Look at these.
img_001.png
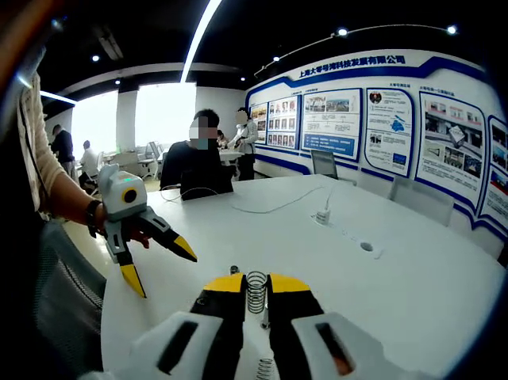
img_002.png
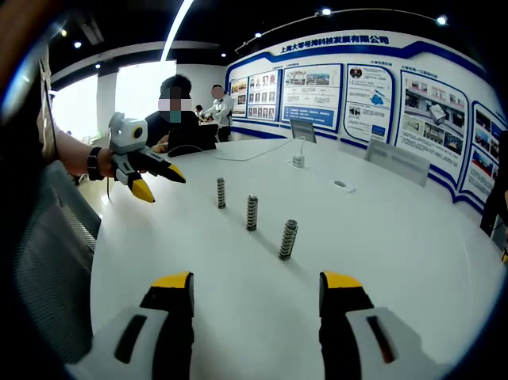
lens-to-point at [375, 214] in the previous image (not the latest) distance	22 inches
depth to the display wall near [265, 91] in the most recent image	114 inches
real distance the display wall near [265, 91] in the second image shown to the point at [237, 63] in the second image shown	64 inches
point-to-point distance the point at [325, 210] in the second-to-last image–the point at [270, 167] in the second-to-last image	134 inches
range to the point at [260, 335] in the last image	5 inches
